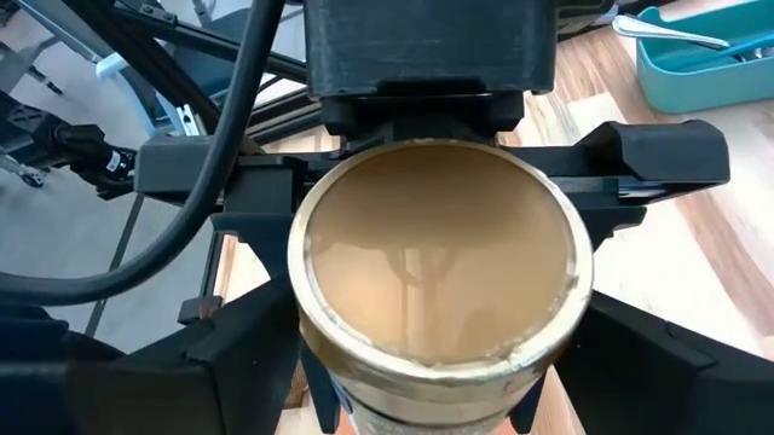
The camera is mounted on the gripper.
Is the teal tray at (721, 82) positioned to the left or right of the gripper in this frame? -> right
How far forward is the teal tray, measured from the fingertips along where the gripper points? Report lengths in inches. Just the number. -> 10.3
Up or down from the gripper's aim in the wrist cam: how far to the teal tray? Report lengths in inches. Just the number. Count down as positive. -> -1.9
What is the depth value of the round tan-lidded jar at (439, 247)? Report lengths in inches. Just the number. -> 3.1
